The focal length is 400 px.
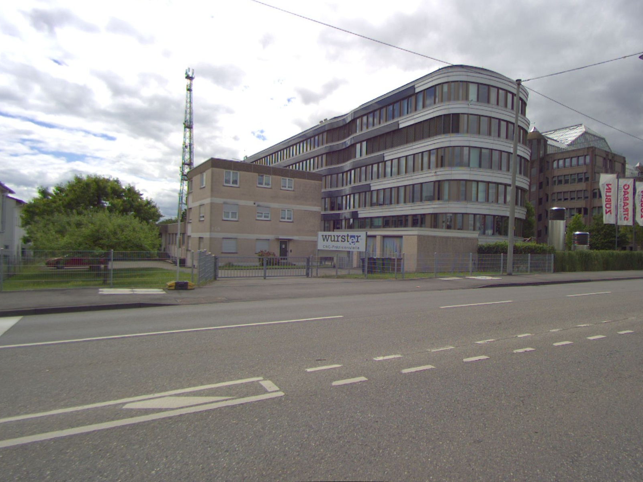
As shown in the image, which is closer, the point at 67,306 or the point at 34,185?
the point at 67,306

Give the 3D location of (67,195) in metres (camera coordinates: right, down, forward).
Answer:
(-15.52, -2.67, 25.31)

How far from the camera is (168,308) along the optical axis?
9451mm

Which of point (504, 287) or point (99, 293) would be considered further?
point (504, 287)

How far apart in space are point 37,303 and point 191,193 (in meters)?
32.0

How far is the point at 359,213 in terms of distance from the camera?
2158 inches

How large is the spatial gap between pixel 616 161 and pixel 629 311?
83.2 metres

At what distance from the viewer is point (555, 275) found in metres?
19.4

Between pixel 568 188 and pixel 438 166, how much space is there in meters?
43.1

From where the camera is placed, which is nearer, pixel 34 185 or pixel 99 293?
pixel 99 293

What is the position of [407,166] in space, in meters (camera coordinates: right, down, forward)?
(10.52, -8.65, 47.63)

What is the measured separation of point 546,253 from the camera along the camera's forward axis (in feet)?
81.8

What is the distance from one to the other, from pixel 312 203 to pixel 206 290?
28.6 metres

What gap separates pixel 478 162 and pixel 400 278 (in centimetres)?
3060

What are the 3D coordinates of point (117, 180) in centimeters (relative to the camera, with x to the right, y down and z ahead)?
(-1432, -407, 2885)

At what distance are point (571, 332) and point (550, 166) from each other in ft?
258

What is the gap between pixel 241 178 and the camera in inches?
1431

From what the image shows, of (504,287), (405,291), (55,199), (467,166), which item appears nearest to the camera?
(405,291)

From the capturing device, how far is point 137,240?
54.9ft

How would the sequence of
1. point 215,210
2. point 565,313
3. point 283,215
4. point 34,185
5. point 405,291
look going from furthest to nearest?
1. point 283,215
2. point 215,210
3. point 34,185
4. point 405,291
5. point 565,313

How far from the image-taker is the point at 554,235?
3334 centimetres

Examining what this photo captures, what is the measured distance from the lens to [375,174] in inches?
2055

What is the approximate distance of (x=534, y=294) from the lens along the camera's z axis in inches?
487
